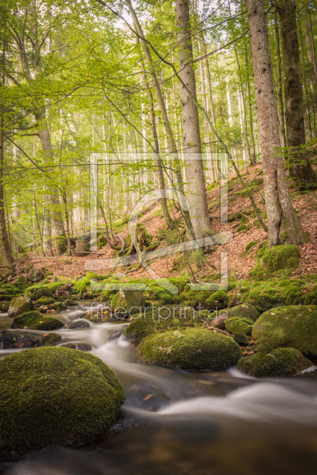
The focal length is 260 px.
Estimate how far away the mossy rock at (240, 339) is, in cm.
474.6
